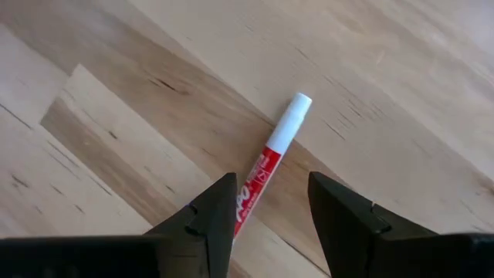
**Break down the path from the hand to the red marker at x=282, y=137 into its three gripper-frame parts. I need it in centimeters. Roughly is fine.**
Right 0 centimeters / up 1 centimeter / forward 2 centimeters.

